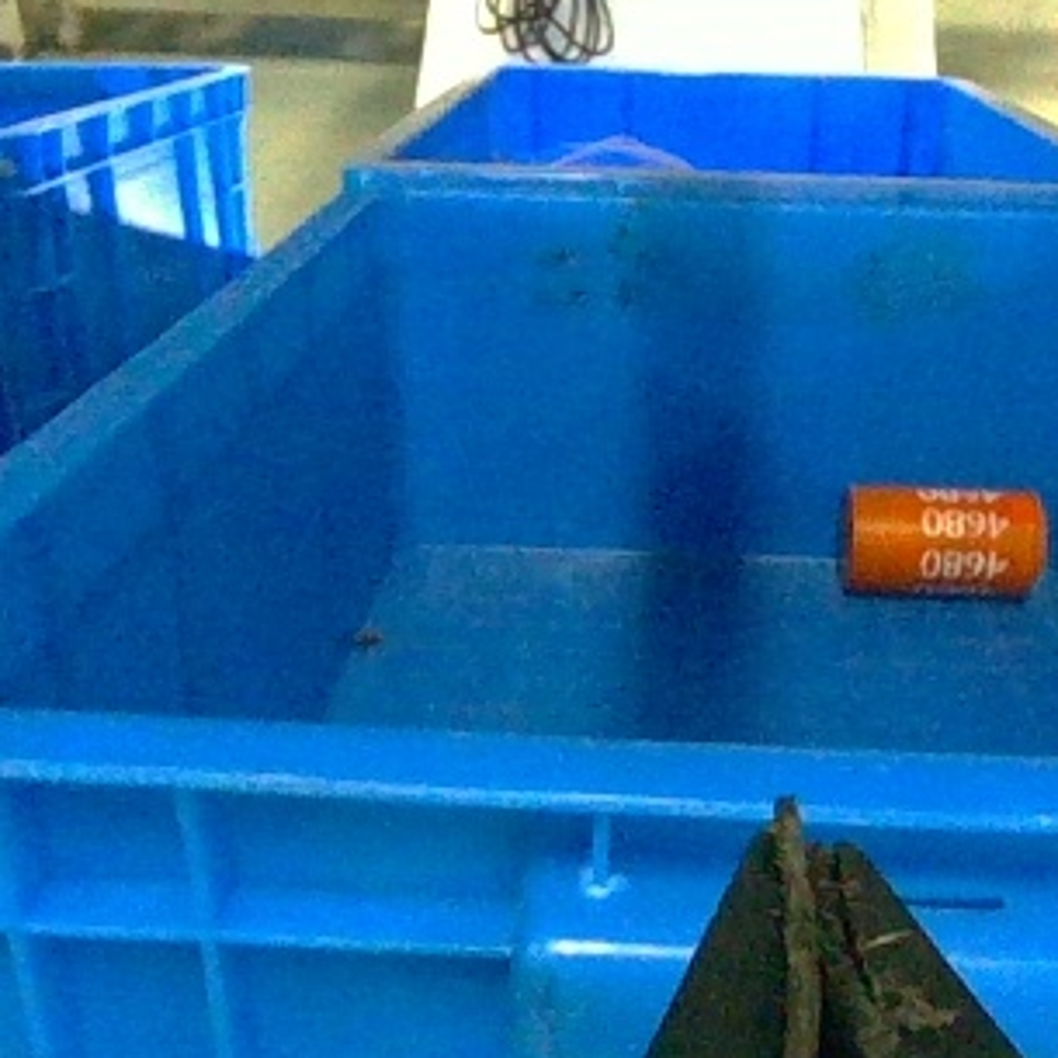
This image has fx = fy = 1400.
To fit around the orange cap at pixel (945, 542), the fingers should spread 0.045 m.
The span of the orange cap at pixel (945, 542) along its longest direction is 0.082 m.
